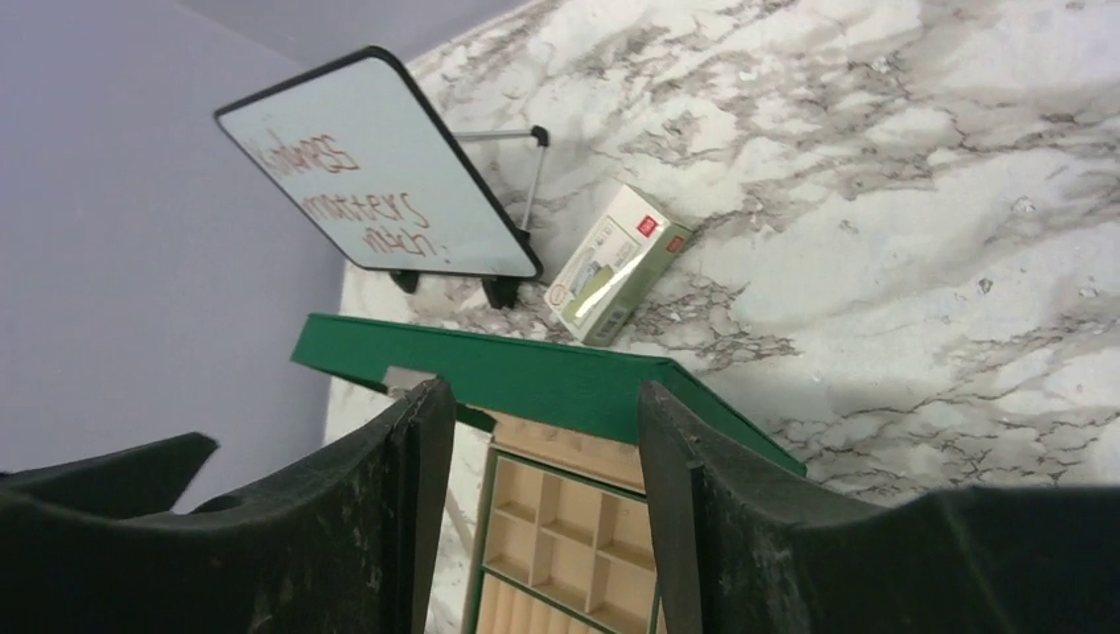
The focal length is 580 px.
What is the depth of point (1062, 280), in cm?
28.6
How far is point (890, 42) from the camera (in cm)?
35.1
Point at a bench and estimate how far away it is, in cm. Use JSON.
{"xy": [859, 119], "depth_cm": 35.7}
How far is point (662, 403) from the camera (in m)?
0.121
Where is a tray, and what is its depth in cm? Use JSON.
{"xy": [561, 522], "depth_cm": 40.6}
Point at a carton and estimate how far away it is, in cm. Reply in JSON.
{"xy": [618, 262], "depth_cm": 41.4}
